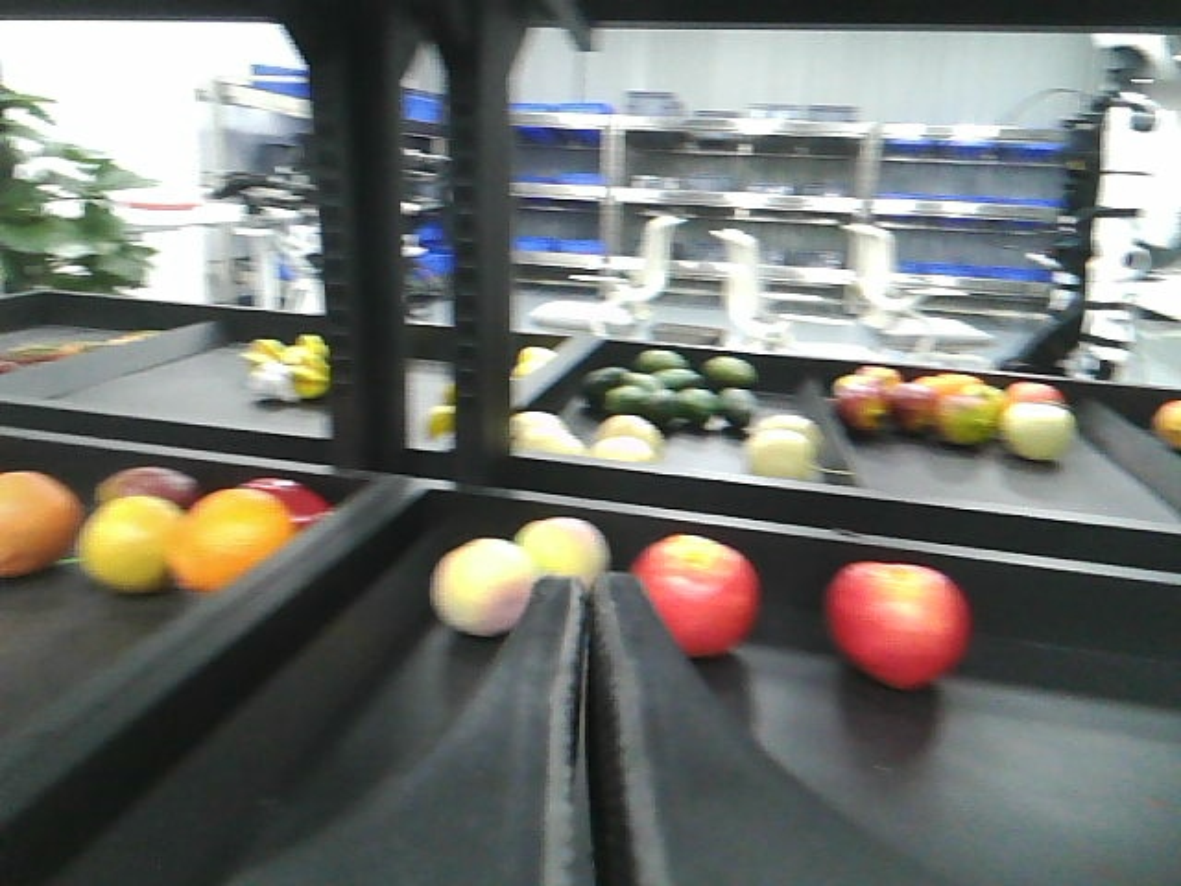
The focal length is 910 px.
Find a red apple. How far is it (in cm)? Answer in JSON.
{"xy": [899, 617], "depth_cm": 66.0}
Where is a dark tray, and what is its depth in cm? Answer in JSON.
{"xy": [1130, 499], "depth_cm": 113.5}
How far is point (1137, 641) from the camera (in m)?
0.753
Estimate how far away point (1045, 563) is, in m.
0.761
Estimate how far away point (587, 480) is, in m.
0.942
